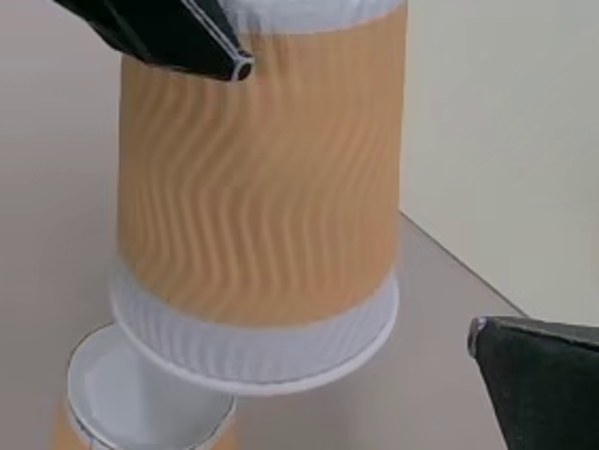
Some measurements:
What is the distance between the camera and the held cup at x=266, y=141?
161 mm
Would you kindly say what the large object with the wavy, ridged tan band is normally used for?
It is a cup, normally used for holding drinks such as coffee or tea.
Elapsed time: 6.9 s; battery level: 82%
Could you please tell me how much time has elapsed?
6.9 seconds
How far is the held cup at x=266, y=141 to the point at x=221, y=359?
55 mm
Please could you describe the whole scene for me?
A white paper cup with a ridged tan sleeve is upside down near the dark fingers of a gripper. Another cup stands below it with its open top facing up. The background is a plain greyish surface with a pale, cream-coloured area at the right.
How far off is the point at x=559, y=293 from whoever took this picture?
442 mm
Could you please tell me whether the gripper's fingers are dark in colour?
Yes, they are dark.
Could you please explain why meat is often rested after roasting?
Resting helps the meat keep more of its juices when it is sliced.
